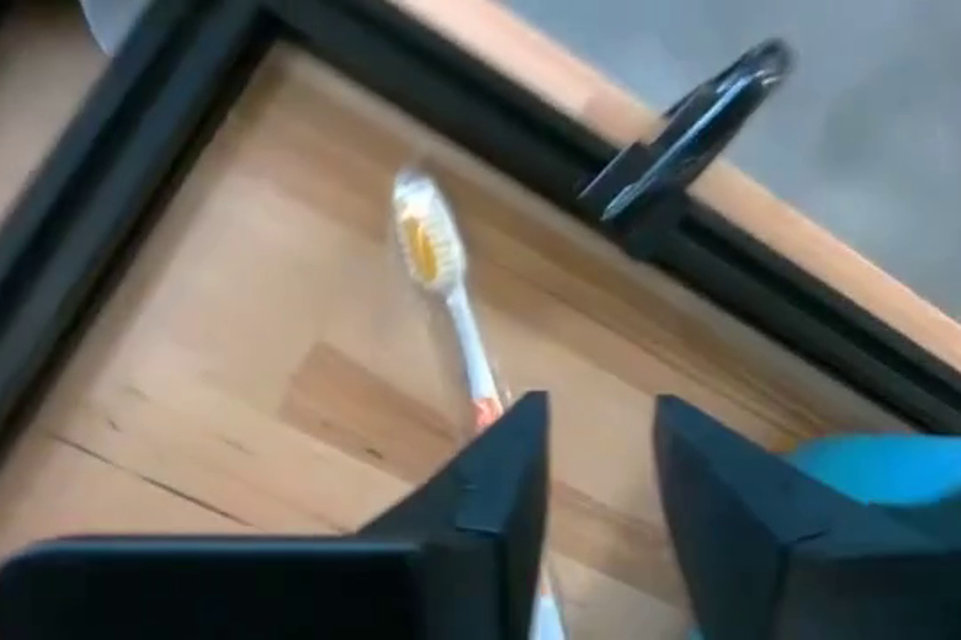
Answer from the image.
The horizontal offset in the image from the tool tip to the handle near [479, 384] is 0.03 m to the left.
